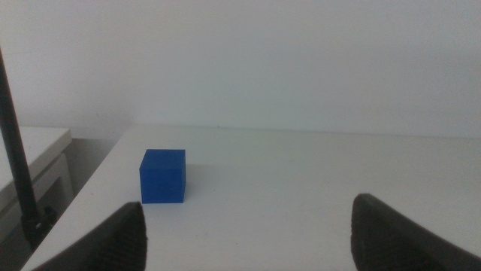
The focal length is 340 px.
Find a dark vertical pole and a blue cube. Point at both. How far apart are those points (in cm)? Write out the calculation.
Dark vertical pole: pixel (16, 162), depth ≈ 44.1 cm
Blue cube: pixel (163, 175), depth ≈ 41.8 cm
Gap in the image plane ≈ 19.6 cm
Depth gap = 44.1 - 41.8 = 2.3 cm
Distance = √(gap in the image plane² + depth gap²) = √(19.6² + 2.3²) = 19.7 cm
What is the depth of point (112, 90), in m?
0.637
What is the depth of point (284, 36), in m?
0.583
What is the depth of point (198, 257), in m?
0.358
